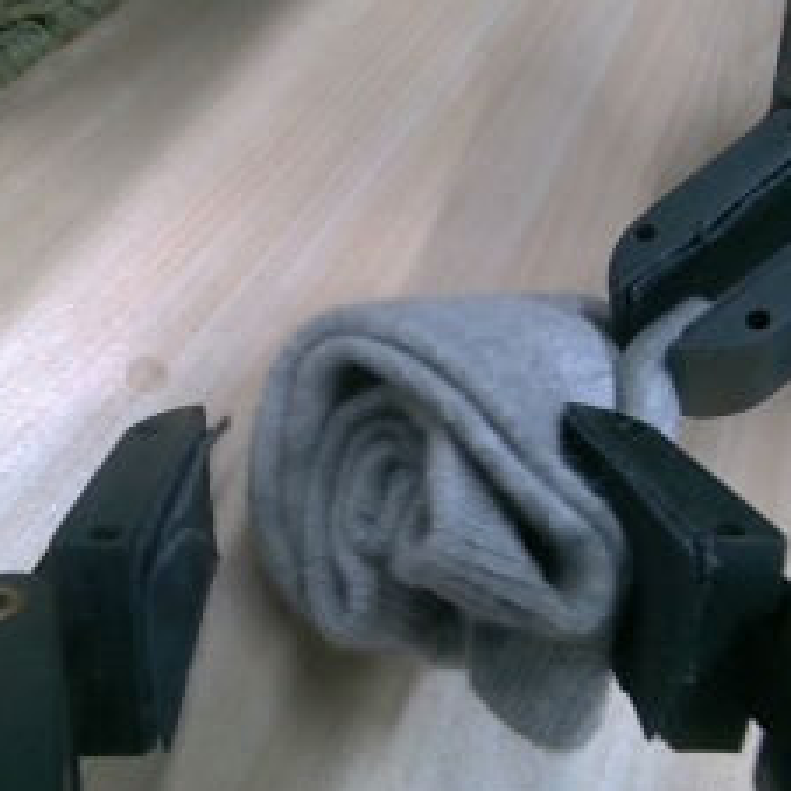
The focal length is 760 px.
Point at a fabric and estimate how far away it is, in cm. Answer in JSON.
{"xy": [442, 551], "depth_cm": 7.5}
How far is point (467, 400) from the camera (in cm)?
8.1
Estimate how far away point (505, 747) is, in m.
0.111
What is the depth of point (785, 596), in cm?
6.2
